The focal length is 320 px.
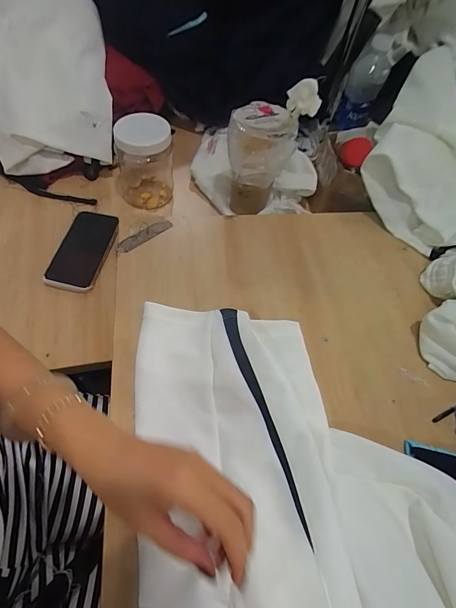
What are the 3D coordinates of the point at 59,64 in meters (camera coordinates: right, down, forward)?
(-0.283, -0.392, 0.536)

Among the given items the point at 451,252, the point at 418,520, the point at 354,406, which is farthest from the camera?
the point at 451,252

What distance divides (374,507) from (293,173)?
1.902ft

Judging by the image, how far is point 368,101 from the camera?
2.132ft

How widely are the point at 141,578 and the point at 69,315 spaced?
350 mm

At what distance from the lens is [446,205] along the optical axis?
0.55 meters

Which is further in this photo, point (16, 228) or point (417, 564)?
point (16, 228)

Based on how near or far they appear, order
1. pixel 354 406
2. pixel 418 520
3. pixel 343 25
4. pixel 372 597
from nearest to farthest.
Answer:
pixel 372 597 < pixel 418 520 < pixel 354 406 < pixel 343 25

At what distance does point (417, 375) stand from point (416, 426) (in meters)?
0.07

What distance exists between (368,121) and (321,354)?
462 millimetres

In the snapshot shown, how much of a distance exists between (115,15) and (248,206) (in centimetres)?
55.6

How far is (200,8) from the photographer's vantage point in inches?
24.91

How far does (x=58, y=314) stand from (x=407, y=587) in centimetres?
51.3

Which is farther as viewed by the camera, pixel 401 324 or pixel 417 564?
pixel 401 324

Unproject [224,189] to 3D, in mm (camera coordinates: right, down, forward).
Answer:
(-13, -214, 633)

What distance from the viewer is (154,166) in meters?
0.65

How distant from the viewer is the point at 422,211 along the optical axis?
55.5cm

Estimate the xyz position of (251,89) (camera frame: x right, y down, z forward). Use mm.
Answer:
(40, -432, 704)

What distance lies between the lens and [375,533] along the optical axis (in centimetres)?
30.4

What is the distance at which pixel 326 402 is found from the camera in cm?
39.8

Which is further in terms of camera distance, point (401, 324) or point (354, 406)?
point (401, 324)

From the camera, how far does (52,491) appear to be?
1.096 ft

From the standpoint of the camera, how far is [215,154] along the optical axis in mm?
662
